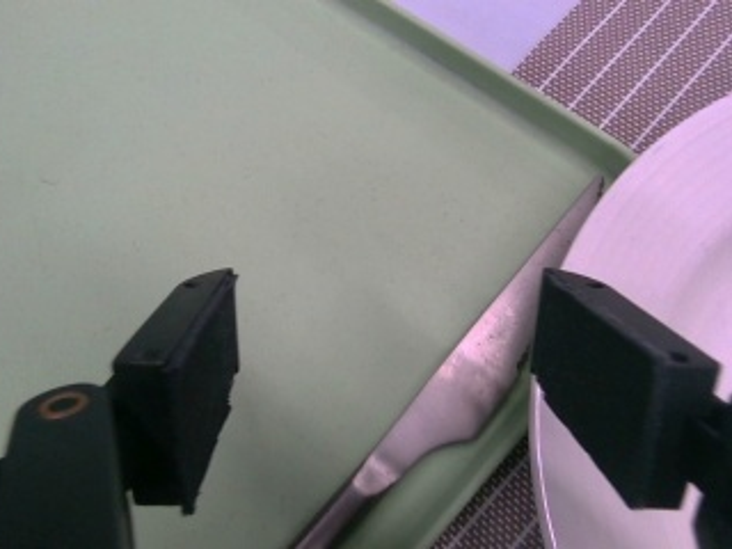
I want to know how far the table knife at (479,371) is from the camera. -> 15.8 cm
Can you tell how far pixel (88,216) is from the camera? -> 19.0 cm
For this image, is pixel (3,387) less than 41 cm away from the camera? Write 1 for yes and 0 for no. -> 1
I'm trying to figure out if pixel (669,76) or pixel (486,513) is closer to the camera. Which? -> pixel (486,513)
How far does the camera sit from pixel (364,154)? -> 18.5 cm
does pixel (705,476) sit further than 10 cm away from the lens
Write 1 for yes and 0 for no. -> 0
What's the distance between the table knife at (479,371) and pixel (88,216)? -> 15.7 cm
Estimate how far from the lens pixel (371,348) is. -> 16.5 cm
